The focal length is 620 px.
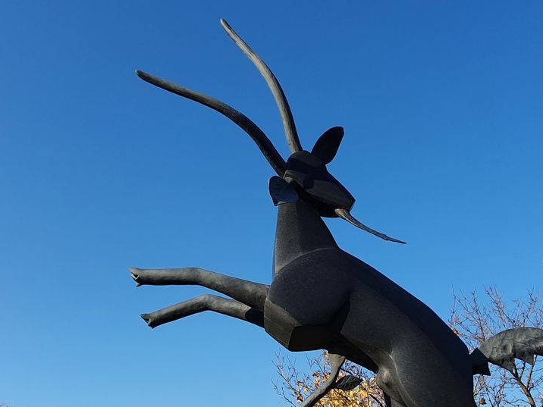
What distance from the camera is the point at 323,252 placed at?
451cm

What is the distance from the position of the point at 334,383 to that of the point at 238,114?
7.56ft

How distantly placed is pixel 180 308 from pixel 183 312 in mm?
36

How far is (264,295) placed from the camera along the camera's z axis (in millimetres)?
4444

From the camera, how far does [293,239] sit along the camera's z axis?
4620 mm

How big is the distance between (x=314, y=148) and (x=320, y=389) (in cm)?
204

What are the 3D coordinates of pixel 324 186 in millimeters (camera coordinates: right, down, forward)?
(438, -114, 4938)

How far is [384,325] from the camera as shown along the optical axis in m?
4.20

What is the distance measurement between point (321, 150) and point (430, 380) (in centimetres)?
220

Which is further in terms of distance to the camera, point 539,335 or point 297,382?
point 297,382

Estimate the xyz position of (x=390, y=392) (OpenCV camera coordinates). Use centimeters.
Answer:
(86, 135, 423)

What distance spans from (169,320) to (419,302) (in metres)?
1.86

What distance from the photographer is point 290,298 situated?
424 cm

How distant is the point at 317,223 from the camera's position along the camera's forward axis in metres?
4.75

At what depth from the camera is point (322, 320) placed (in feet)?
13.7

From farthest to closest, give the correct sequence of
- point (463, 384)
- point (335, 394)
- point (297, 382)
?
point (297, 382), point (335, 394), point (463, 384)

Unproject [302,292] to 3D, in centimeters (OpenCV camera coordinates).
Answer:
(22, 64, 427)

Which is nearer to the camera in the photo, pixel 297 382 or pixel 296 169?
pixel 296 169

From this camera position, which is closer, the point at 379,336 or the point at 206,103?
the point at 379,336

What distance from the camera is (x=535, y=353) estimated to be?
4.38 meters

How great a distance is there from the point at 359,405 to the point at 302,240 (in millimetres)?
9226

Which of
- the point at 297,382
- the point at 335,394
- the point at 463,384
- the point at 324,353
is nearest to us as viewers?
the point at 463,384

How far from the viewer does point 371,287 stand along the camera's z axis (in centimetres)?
433
